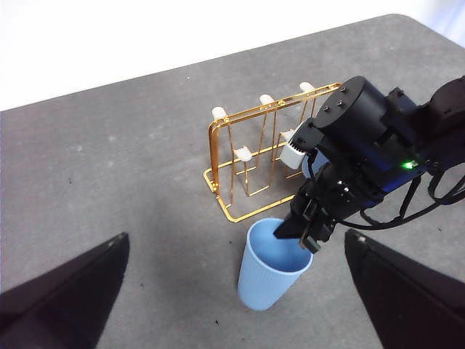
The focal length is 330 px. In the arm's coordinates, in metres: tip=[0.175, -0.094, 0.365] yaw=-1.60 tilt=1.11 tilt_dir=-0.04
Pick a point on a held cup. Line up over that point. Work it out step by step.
Held cup: pixel (269, 272)
Spot straight below the gripper: below the image
Gap right in the image: about 0.038 m
Gap up in the image: about 0.100 m
Image right, in the arm's axes = (cos(yaw), sin(yaw)) = (cos(-1.60), sin(-1.60)) = (-0.029, -1.000)
Image up, in the arm's axes = (-sin(yaw), cos(yaw)) = (1.000, -0.029)
Move = gap right * image right + gap up * image up = 0.038 * (-0.029, -1.000) + 0.100 * (1.000, -0.029) = (0.099, -0.041) m
New position = tip + move = (0.175, -0.094) + (0.099, -0.041) = (0.274, -0.135) m
Length of the move = sqrt(0.099^2 + (-0.041)^2) = 0.107 m
Lined up before moving (within 0.02 m)? 0.107 >= 0.02, so no
